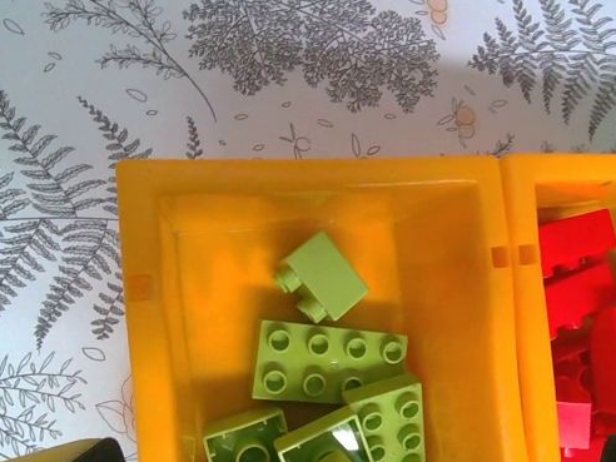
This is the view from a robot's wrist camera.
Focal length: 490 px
**Is the orange-yellow bin @ column 418, row 224 on the right-hand or left-hand side of the lime brick @ column 307, row 362 in this picture?**
right

**Is the lime green lego @ column 316, row 271 located up or down from the lime brick @ column 307, row 362, as seen in the picture?**
up

**Using the orange-yellow bin @ column 418, row 224 as the anchor, say whether the lime green lego @ column 316, row 271 is right or left of it in the image.**
left

**Would you say the lime brick @ column 307, row 362 is wider than 6.2 cm?**
no

